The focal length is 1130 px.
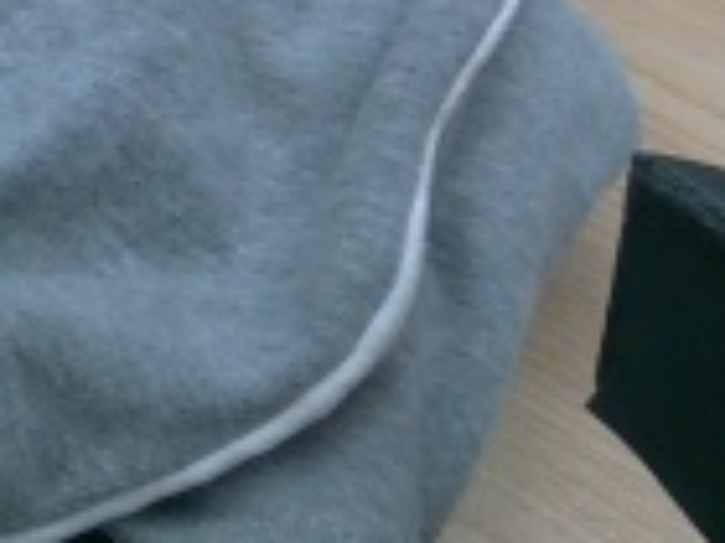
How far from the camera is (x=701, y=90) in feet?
0.704

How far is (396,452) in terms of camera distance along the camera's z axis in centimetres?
12.8

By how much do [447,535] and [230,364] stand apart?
2.24 inches

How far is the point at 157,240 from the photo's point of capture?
0.131m

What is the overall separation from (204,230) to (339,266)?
0.061 feet

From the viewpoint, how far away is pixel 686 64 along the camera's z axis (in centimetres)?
21.7

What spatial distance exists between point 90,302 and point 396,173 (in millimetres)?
38

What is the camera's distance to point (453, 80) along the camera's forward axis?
13.8 cm

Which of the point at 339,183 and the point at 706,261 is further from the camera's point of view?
the point at 339,183

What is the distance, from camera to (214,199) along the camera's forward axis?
136 millimetres

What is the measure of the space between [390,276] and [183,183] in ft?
0.088

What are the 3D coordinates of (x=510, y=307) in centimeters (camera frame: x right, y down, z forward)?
(1.7, 0.4, 14.2)

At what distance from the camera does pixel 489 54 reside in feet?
0.466

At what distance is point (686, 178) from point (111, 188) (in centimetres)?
6.2

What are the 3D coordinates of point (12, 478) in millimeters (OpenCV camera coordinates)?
(-34, 20, 108)

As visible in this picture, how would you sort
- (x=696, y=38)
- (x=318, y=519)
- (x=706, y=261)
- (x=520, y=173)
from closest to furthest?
(x=706, y=261)
(x=318, y=519)
(x=520, y=173)
(x=696, y=38)

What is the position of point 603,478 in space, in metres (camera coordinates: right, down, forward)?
(0.032, 0.028, 0.172)

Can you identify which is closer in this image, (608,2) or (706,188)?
(706,188)

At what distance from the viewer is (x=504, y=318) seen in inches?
5.58

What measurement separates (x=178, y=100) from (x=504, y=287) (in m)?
0.045

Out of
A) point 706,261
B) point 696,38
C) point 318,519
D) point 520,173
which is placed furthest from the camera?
point 696,38

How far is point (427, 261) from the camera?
5.59 inches

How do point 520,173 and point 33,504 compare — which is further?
point 520,173
